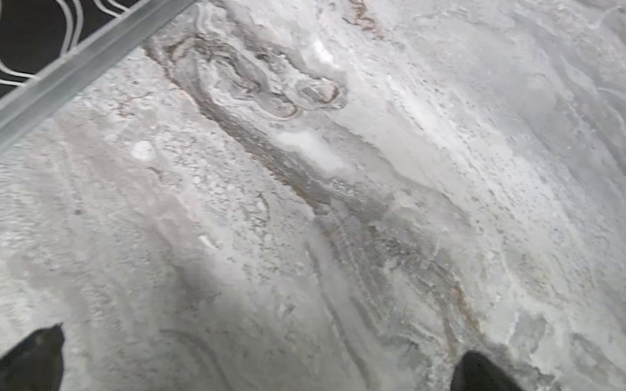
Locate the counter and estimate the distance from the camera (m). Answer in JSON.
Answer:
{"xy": [387, 156], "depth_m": 0.225}

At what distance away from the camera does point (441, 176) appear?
22.3 cm

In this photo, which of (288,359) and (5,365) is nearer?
(5,365)

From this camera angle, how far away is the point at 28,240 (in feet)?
0.579

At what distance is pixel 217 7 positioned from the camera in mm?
279

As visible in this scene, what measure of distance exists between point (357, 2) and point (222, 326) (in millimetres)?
237

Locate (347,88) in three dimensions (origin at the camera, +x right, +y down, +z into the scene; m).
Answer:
(0.020, -0.062, 0.247)

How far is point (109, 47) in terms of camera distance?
0.820 feet

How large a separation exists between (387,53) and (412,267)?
5.59 inches

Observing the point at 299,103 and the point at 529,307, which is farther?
the point at 299,103

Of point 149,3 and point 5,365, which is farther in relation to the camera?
point 149,3

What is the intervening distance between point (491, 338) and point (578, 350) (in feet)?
0.122

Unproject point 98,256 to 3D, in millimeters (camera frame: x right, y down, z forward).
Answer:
(-100, 26, 174)

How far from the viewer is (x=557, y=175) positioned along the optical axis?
0.235 meters

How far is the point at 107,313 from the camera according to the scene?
0.532ft

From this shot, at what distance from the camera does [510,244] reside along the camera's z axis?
208 mm

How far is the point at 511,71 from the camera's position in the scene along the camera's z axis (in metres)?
0.276

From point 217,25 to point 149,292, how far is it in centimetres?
18.2
